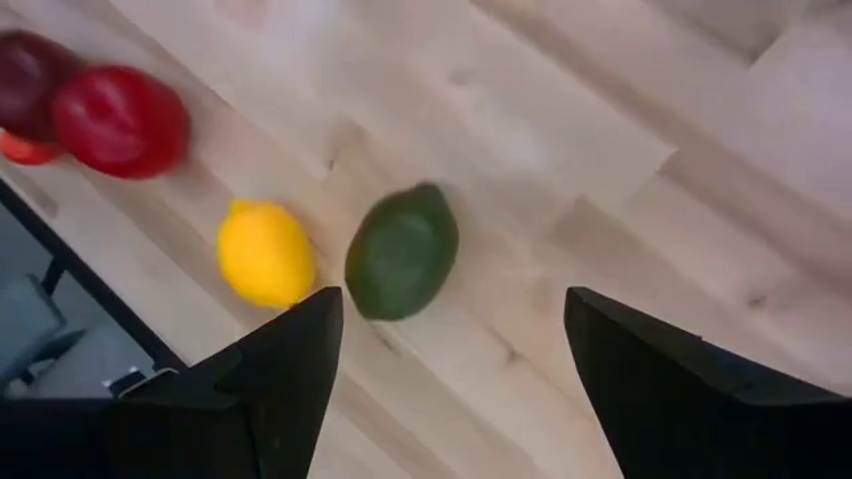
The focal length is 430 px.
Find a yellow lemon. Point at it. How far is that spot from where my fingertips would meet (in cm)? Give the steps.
Where the fingertips would meet: at (465, 310), depth ≈ 10.9 cm
Yellow lemon: at (261, 240), depth ≈ 23.6 cm
Ahead = object depth − fingertip depth = 23.6 − 10.9 = 12.7 cm
Right of the fingertips ≈ -9.9 cm
Down from the fingertips ≈ -1.7 cm
Distance = √(ahead² + right² + down²) = √(12.7² + (-9.9)² + (-1.7)²) = 16.2 cm
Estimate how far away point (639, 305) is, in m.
0.218
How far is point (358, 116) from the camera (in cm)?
25.1
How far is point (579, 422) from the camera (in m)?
0.238
